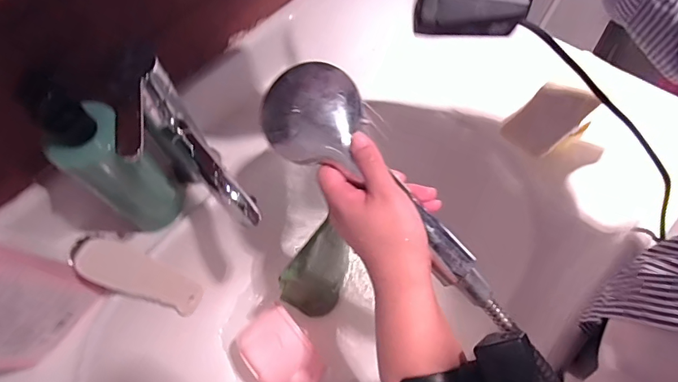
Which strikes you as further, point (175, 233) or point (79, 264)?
point (175, 233)

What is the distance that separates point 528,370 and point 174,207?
1.254 feet

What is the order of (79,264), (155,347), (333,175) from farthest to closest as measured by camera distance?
(155,347)
(79,264)
(333,175)

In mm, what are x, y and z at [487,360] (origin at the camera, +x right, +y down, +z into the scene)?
(94, 107, 265)

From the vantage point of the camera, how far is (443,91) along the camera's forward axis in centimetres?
52.5

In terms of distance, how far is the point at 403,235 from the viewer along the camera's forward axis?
293mm

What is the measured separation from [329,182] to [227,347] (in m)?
0.319

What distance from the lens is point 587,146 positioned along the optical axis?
0.488 m

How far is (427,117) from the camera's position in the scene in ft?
1.770

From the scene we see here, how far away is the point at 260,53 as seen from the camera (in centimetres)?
52.7

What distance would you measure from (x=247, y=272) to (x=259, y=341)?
0.120 meters

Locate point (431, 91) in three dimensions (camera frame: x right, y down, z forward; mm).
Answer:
(117, -125, 531)

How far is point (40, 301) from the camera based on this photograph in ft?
1.222

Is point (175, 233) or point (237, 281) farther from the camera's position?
point (237, 281)

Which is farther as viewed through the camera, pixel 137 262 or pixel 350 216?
pixel 137 262

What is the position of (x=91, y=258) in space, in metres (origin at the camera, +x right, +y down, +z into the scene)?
(-0.226, 0.062, 0.386)

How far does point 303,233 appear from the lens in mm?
604

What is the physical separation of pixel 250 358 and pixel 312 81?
1.013 feet

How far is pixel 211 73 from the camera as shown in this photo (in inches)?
19.53

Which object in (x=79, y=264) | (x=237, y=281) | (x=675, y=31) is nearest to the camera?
(x=675, y=31)

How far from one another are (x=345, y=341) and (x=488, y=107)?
344 mm

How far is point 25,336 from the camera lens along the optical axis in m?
0.382

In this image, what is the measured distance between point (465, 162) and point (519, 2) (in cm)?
26.7
